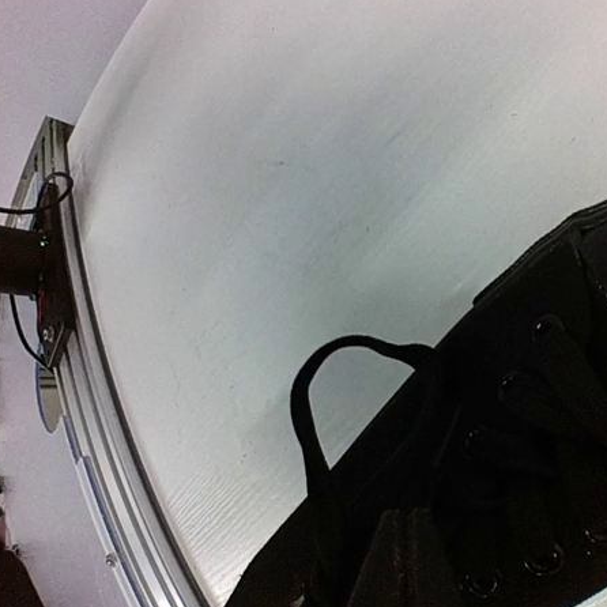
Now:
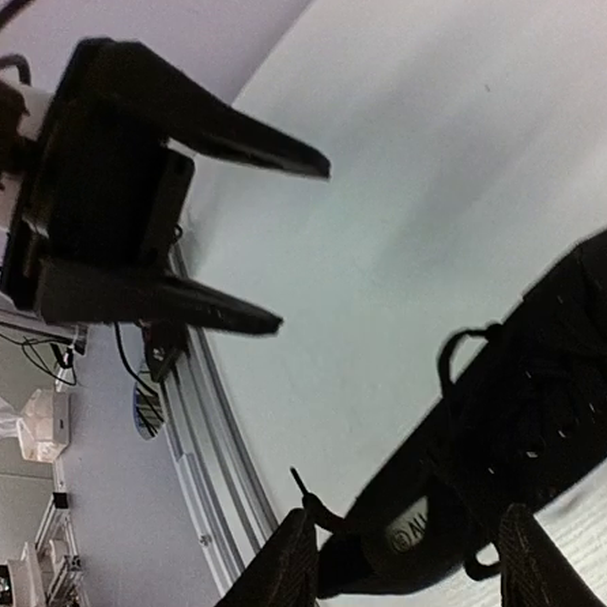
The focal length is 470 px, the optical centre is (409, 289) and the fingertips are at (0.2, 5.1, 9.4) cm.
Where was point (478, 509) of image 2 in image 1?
out of view
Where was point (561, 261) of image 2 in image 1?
[546, 256]
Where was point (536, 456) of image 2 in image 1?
[488, 597]
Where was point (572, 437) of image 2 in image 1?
[550, 574]
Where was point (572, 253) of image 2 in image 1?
[566, 244]
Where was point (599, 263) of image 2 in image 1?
out of view
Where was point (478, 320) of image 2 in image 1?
[403, 323]
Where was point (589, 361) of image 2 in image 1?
[591, 453]
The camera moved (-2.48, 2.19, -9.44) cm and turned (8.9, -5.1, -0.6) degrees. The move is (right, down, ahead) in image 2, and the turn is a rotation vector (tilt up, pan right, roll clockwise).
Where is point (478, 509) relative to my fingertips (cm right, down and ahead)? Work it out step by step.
In image 1: out of view, so can't triangulate
Depth by eye ≈ 17.2 cm
Right of the camera ≈ 2.8 cm
Down from the camera ≈ 8.8 cm
Offset = (right, down, depth) − fingertips = (2.8, 8.8, 17.2) − (0.2, 5.1, 9.4) = (2.6, 3.7, 7.8) cm
If I closed now, would that point be between the fingertips? no
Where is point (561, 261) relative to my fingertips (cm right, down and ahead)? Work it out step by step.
In image 1: (546, 256)
Lens distortion: small
With the camera's turn undone = (546, 256) rotated by (-8.9, 5.1, 0.6) degrees = (593, 331)
Shift in y = 331 − 261 = 70 px
Pixels from centre = 331 − 289 = 42 px
Depth = (focal length × move down − pixels from centre × move ahead) / shift = (470 × 2.19 − 42 × (-9.44)) / 70 = (1029.3 − (-396.48)) / 70 = 1425.78 / 70 = 20.4 cm
Right of the camera ≈ 6.8 cm
Down from the camera ≈ -1.2 cm
Offset = (right, down, depth) − fingertips = (6.8, -1.2, 20.4) − (0.2, 5.1, 9.4) = (6.6, -6.3, 11.0) cm
If I closed now, would that point be between the fingertips? no
